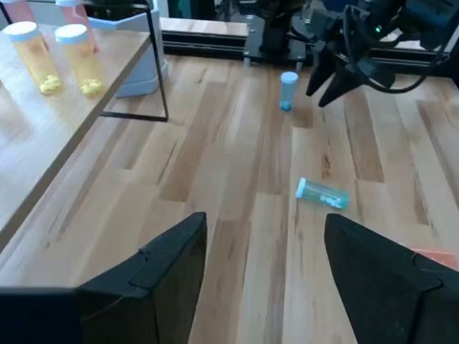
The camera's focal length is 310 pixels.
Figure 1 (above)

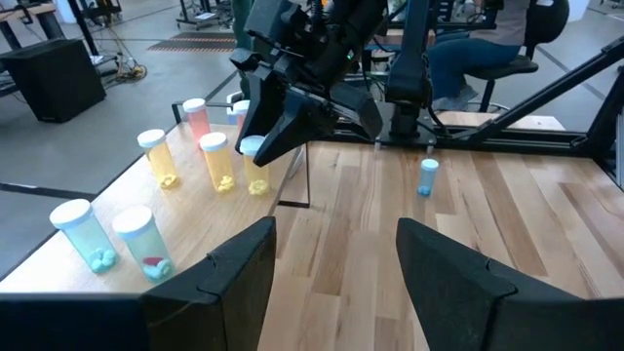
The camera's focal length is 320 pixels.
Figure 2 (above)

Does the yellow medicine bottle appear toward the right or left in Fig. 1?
Left.
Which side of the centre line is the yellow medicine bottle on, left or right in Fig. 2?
Left.
